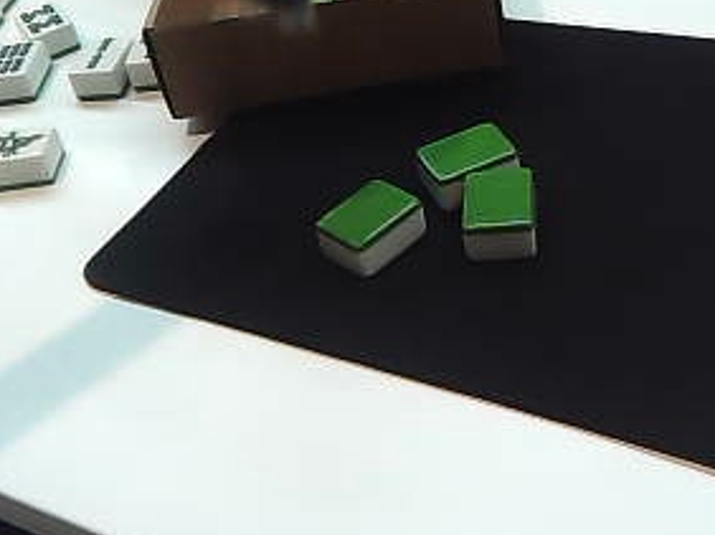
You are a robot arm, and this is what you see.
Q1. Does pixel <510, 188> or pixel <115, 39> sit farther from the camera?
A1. My answer is pixel <115, 39>.

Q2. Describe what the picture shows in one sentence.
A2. Three green-topped tiles with pale sides lie on a black mat on a white table, with a brown box behind them and more white tiles at the upper left.

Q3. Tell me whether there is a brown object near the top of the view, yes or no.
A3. Yes, a brown box-like object is near the top.

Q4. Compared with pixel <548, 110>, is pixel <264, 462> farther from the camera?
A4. No.

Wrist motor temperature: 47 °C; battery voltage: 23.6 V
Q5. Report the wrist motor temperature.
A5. 47 °C

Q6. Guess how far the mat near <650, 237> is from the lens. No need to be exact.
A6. I'd estimate 538mm.

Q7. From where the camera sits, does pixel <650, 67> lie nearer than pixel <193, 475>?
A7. No.

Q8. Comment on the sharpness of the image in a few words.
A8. Slightly blurry and low resolution.

